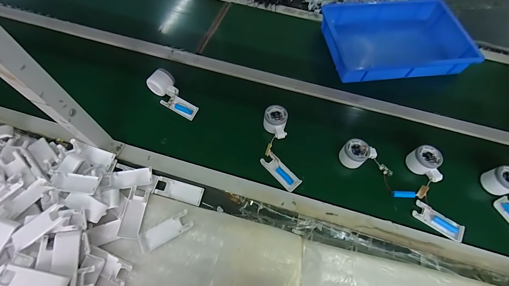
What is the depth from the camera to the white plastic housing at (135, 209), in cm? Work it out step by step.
Edge pixels: (139, 187), (125, 238)
True size parallel to the image plane ≈ 10.9 cm
Size in the image = √((139 − 125)² + (238 − 187)²) = 53 px
Focal length ≈ 240 px
Distance from the camera = focal length × true size / size in the image = 240 × 10.9 / 53 = 49.4 cm
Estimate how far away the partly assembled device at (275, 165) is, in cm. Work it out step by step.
Edge pixels: (271, 105), (290, 192)
True size parallel to the image plane ≈ 21.7 cm
Size in the image = √((290 − 271)² + (192 − 105)²) = 89 px
Distance from the camera = focal length × true size / size in the image = 240 × 21.7 / 89 = 58.5 cm
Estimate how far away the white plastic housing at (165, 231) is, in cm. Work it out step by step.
Edge pixels: (141, 249), (191, 221)
True size parallel to the image plane ≈ 11.8 cm
Size in the image = √((191 − 141)² + (249 − 221)²) = 57 px
Distance from the camera = focal length × true size / size in the image = 240 × 11.8 / 57 = 49.7 cm
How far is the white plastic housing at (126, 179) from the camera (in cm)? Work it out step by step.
Edge pixels: (101, 182), (152, 175)
True size parallel to the image plane ≈ 11.3 cm
Size in the image = √((152 − 101)² + (182 − 175)²) = 51 px
Distance from the camera = focal length × true size / size in the image = 240 × 11.3 / 51 = 53.2 cm
